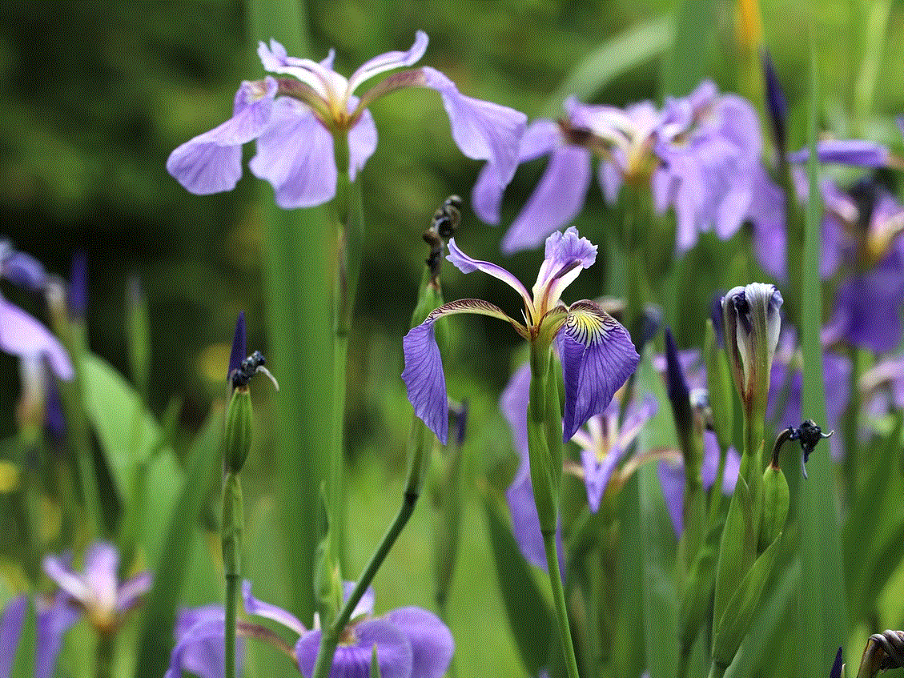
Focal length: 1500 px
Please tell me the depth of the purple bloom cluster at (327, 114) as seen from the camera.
17.0 inches

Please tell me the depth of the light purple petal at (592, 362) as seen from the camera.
14.7 inches

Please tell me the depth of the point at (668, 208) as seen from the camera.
22.9 inches

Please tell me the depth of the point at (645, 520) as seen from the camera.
19.8 inches

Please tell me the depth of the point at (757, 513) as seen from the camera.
14.9 inches

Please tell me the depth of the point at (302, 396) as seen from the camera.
21.8 inches

